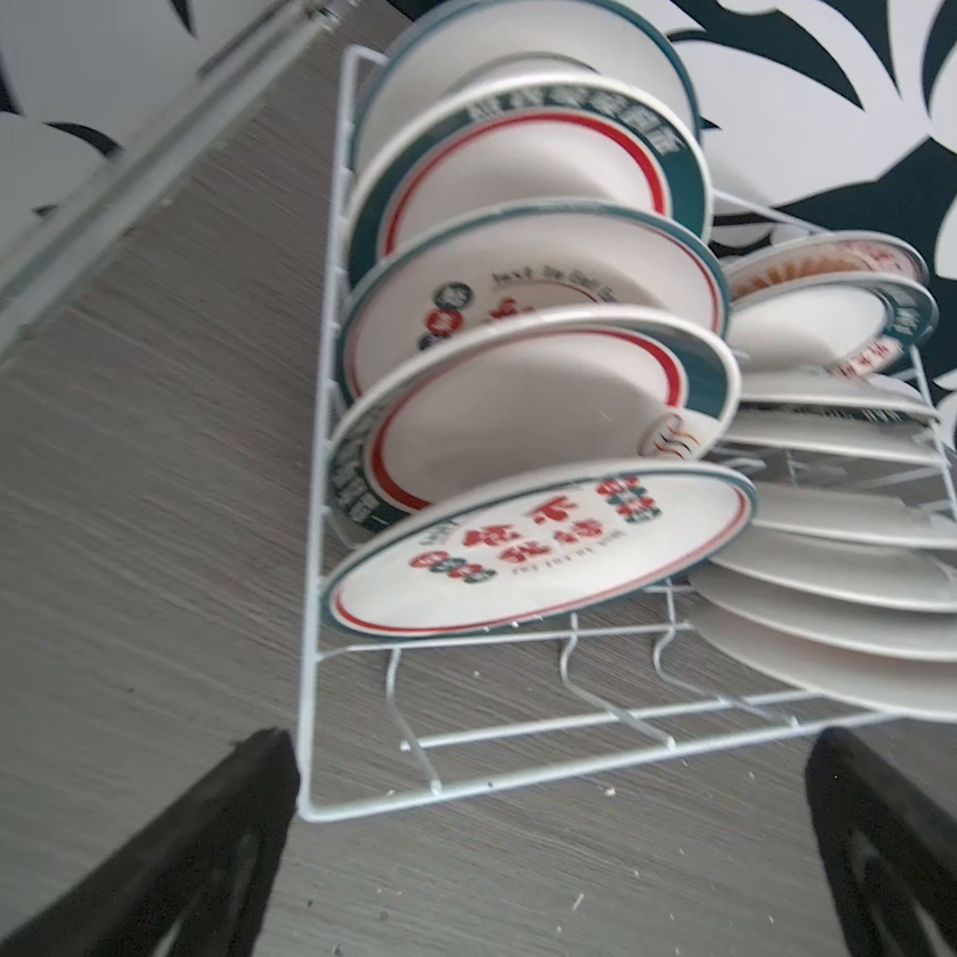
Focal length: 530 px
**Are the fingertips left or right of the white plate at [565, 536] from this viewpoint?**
left

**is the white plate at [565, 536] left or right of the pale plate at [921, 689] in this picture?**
left

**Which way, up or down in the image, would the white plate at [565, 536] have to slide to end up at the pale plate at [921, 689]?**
down

